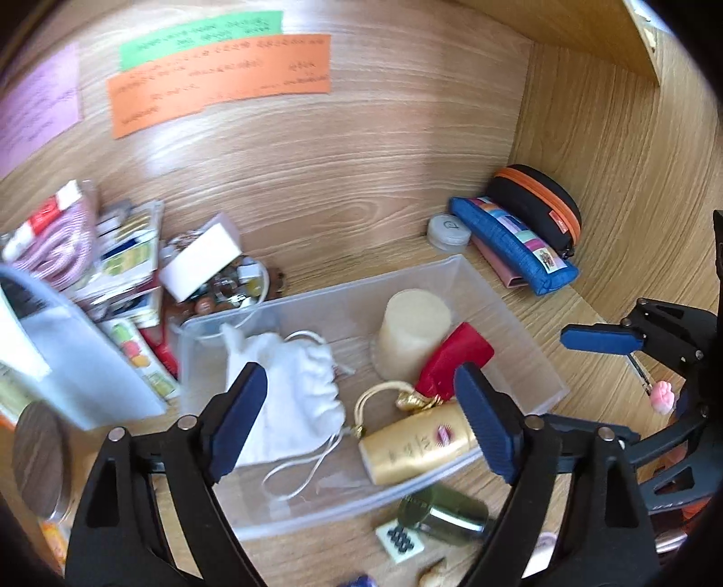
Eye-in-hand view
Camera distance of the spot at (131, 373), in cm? 16.0 cm
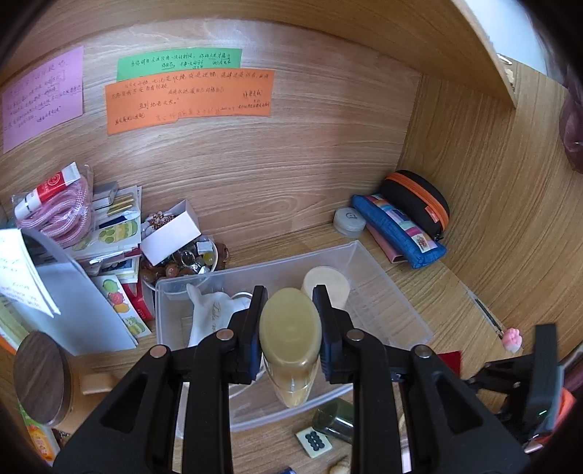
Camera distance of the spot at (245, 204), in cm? 33.5 cm
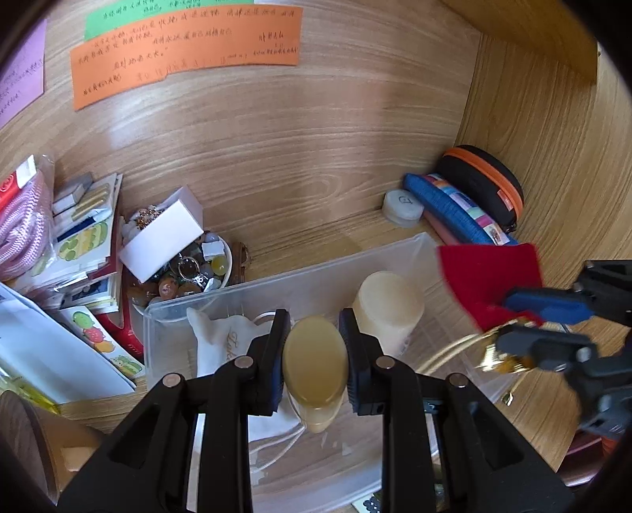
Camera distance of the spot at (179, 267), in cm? 17.9 cm
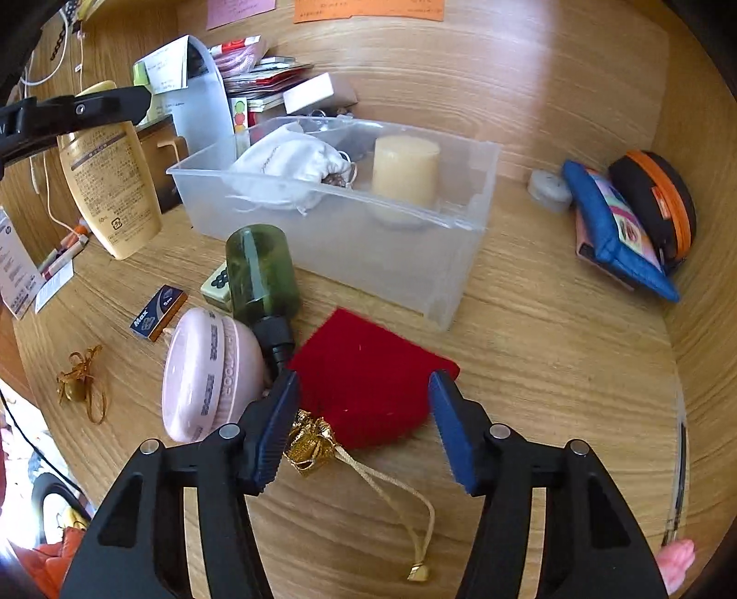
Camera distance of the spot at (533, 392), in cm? 14.2 cm
